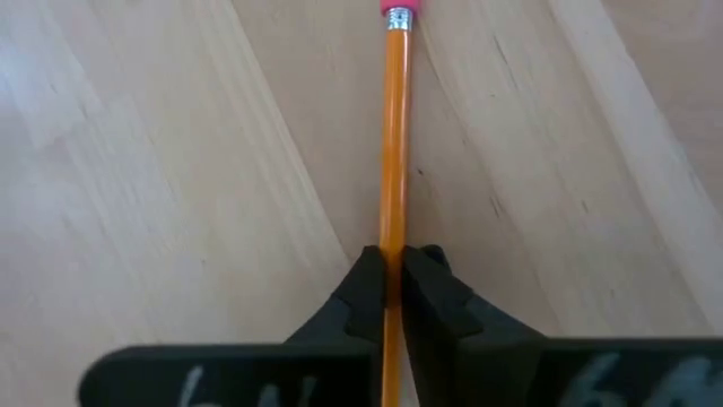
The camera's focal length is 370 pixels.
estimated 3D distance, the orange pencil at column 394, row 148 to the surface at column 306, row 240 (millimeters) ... 37
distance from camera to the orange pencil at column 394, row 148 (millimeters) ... 98
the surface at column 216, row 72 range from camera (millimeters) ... 112
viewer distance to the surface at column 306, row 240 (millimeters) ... 108
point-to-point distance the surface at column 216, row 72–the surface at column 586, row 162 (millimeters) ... 108
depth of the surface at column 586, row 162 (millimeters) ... 91
